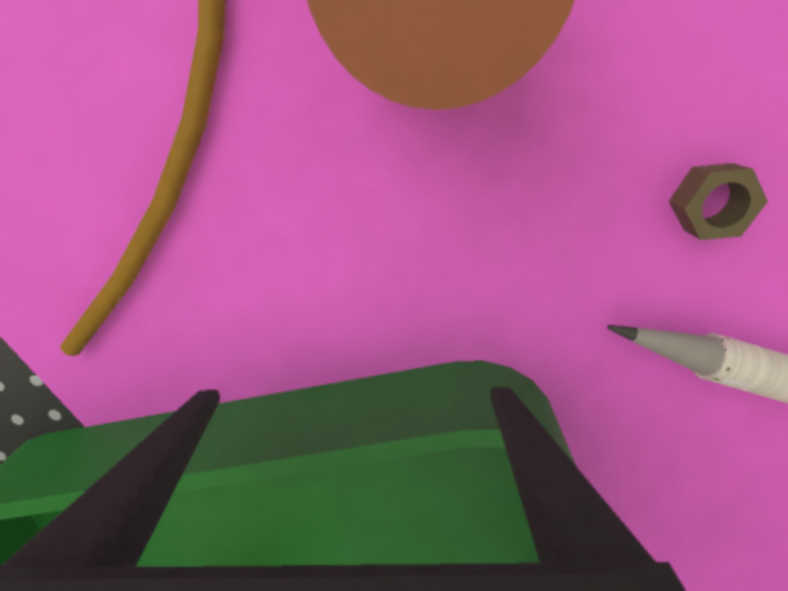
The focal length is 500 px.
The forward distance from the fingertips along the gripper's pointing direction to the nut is 3.2 cm.
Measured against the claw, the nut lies right.
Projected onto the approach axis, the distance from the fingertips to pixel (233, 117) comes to 4.2 cm.
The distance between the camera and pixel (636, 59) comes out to 13.4 cm.
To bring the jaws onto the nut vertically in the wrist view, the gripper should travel 4.2 cm up.
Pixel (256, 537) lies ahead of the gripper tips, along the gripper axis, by 4.7 cm.
